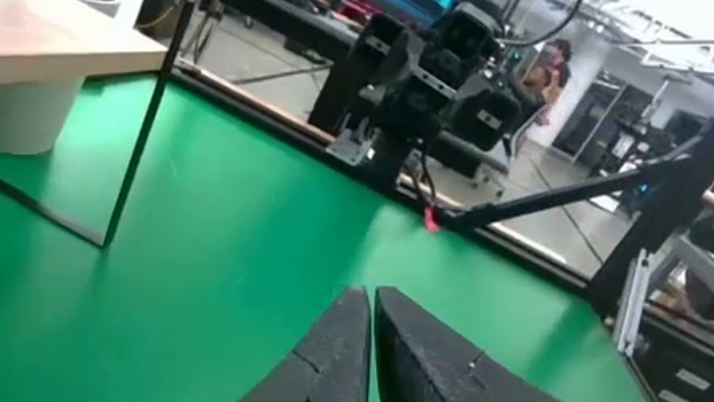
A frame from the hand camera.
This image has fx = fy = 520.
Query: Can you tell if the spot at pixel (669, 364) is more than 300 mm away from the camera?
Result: Yes
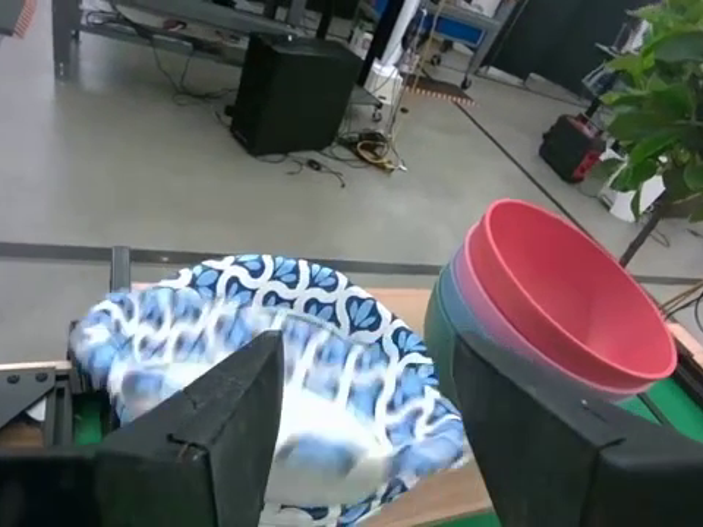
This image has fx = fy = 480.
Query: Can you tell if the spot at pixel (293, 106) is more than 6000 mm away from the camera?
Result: No
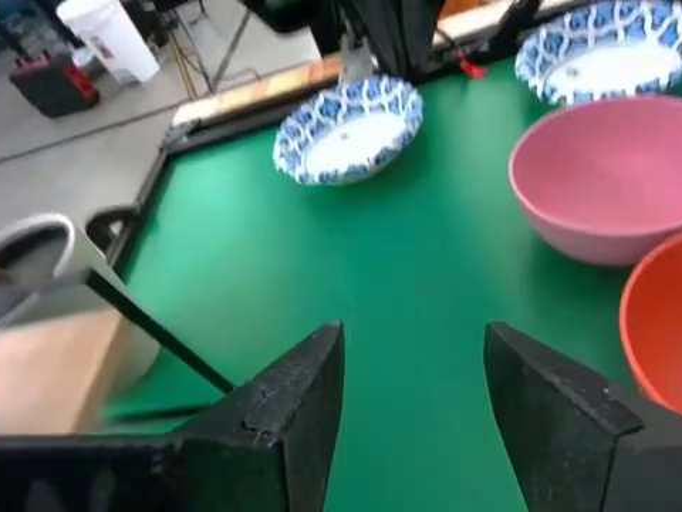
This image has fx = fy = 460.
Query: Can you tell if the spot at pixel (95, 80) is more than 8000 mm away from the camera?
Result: No
